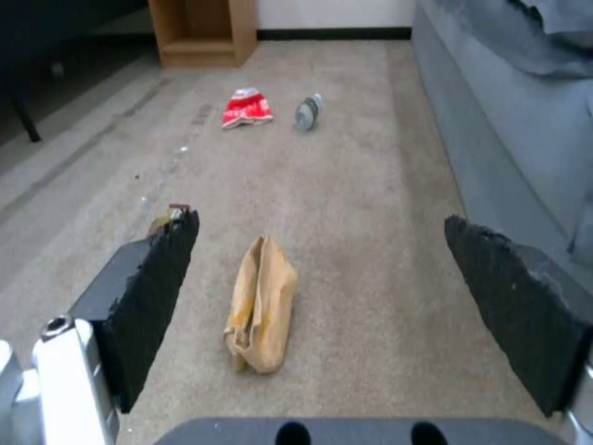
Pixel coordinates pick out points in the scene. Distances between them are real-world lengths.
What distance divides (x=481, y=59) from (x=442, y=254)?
0.281 meters

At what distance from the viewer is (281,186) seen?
750 millimetres

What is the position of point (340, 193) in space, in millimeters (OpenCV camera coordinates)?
(102, -54, 723)

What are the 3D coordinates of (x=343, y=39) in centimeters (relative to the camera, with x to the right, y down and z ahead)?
(25.2, -75.3, 163.4)

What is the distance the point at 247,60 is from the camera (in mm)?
1470

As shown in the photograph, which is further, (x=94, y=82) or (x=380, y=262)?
(x=94, y=82)

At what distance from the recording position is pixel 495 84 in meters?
0.482

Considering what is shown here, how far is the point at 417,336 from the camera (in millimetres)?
467

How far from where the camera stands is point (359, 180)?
75.0 cm

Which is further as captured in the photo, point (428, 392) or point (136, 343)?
point (428, 392)

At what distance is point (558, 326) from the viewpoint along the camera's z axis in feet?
0.241

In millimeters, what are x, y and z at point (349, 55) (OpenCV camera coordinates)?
(251, -602, 1438)

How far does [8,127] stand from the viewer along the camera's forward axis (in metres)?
1.074

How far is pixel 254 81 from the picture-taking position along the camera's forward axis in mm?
1267

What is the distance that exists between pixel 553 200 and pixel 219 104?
1033mm

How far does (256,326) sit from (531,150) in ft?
1.276

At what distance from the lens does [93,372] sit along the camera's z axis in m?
0.064

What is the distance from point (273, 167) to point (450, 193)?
44.2cm

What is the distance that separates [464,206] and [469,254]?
0.625 metres

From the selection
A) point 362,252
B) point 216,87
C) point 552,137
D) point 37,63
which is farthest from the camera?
point 37,63

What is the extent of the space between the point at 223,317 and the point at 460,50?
656 millimetres

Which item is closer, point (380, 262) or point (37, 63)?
point (380, 262)

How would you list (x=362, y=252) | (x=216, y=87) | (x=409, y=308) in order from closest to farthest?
(x=409, y=308) → (x=362, y=252) → (x=216, y=87)
